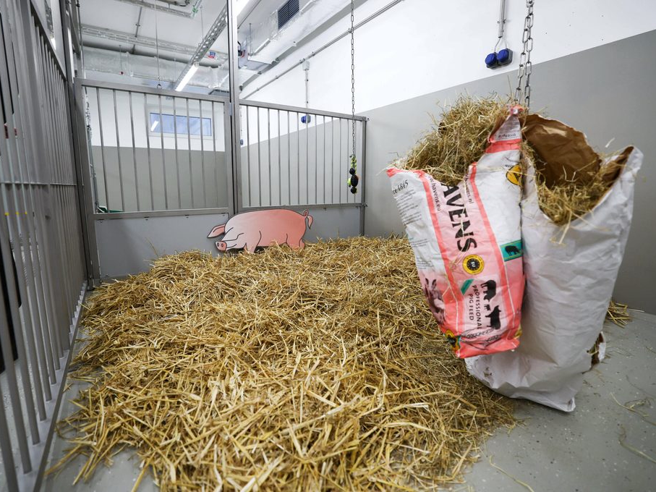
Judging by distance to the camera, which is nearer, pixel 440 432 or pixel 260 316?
pixel 440 432

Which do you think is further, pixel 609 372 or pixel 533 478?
pixel 609 372

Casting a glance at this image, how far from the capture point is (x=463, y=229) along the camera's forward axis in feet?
3.62

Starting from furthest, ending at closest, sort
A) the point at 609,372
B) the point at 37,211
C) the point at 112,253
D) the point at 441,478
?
the point at 112,253 > the point at 609,372 > the point at 37,211 > the point at 441,478

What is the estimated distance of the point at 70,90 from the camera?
7.74 feet

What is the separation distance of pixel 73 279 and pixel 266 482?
1.67m

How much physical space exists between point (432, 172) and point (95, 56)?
805 centimetres

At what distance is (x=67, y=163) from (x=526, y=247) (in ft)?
8.33

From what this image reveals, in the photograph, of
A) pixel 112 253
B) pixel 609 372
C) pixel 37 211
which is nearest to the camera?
pixel 37 211

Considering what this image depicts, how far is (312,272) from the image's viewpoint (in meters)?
2.52

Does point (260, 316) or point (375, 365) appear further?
point (260, 316)

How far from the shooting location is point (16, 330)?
880mm

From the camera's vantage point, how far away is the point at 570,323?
3.41 feet

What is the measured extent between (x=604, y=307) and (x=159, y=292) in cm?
221

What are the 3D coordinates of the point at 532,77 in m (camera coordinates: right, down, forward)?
(1.57, -1.29, 2.55)

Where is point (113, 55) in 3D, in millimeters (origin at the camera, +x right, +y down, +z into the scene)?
(-4271, -3794, 6625)

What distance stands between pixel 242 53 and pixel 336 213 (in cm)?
389

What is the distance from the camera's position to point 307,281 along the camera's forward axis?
223cm

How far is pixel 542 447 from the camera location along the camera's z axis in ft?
3.66

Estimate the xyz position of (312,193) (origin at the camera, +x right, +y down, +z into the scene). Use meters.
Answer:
(-0.22, -0.73, 4.62)

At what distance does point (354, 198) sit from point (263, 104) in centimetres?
154

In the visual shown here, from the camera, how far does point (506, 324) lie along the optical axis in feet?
3.48

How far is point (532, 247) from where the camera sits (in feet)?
3.50
